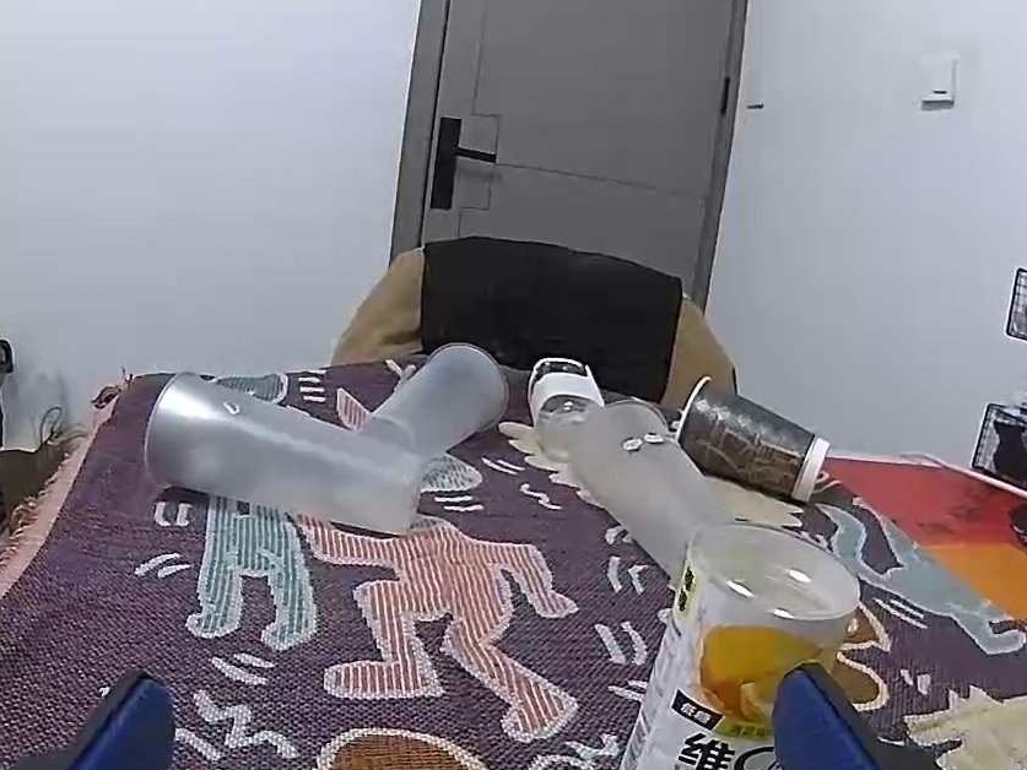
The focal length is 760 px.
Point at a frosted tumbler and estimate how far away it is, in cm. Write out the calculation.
Location: (214, 438)
Opposite edges: (272, 506), (295, 410)
Apparent size = √((295 - 272)² + (506 - 410)²) = 99 px
Real size ≈ 6.8 cm
Depth = focal length · real size / apparent size = 760 · 6.8 / 99 = 52.2 cm
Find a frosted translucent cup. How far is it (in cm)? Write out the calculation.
Location: (630, 460)
Opposite edges: (611, 514), (679, 449)
Apparent size = √((679 - 611)² + (514 - 449)²) = 94 px
Real size ≈ 6.8 cm
Depth = focal length · real size / apparent size = 760 · 6.8 / 94 = 55.0 cm
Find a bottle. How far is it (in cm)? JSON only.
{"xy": [766, 605], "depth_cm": 21.4}
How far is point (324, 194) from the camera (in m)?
1.795
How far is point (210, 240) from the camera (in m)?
1.791
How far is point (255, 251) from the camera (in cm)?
182.3
